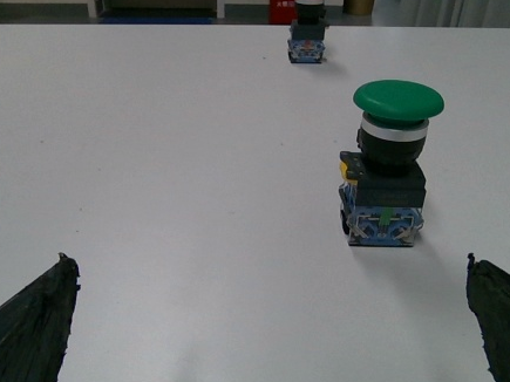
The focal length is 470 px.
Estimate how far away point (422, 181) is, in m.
0.218
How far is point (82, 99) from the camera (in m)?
0.410
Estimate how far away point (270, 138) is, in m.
0.345
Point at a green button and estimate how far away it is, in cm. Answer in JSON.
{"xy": [396, 103], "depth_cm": 19.9}
